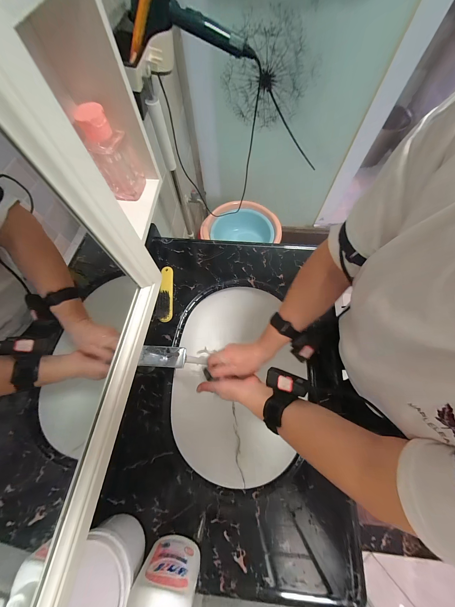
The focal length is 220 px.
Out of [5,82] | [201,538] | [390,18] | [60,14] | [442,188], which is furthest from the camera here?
[390,18]

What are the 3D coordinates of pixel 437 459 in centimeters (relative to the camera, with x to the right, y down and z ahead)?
(19.4, 14.4, 20.1)

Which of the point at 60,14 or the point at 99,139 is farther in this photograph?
the point at 99,139

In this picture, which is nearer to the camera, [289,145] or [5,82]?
[5,82]

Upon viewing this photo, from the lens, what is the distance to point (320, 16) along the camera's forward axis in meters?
0.642

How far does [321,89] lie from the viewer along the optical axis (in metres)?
0.828

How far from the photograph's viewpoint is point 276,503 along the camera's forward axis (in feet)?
1.425

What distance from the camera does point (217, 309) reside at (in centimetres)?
65.5

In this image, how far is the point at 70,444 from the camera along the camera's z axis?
51.2 cm

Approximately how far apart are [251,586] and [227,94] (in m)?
1.346

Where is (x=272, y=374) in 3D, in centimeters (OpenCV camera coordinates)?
(8.2, 12.9, 39.8)

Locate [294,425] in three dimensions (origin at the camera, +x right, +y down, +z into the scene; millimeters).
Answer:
(102, 186, 332)

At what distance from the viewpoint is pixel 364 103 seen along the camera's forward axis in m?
0.954

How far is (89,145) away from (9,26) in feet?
0.859

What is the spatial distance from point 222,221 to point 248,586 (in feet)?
3.985

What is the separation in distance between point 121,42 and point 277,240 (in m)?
0.841

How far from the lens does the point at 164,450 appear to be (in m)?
0.474

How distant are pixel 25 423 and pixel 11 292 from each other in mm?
304

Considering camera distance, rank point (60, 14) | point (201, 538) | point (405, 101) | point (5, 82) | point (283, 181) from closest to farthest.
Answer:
point (5, 82) < point (60, 14) < point (201, 538) < point (283, 181) < point (405, 101)

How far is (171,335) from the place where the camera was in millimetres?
576

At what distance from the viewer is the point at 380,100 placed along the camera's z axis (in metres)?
0.826

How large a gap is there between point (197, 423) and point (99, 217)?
0.658 m

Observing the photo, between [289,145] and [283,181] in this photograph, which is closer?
[289,145]
